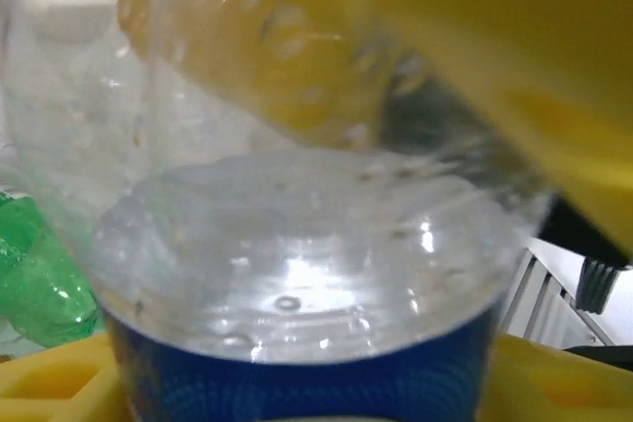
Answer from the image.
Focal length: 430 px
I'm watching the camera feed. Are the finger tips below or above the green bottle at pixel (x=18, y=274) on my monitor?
below

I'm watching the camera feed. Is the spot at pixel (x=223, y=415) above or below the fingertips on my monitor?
below

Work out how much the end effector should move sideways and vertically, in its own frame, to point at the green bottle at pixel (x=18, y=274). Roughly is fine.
left 144 mm, then down 57 mm

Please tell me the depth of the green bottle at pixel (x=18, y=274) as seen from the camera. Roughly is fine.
about 208 mm

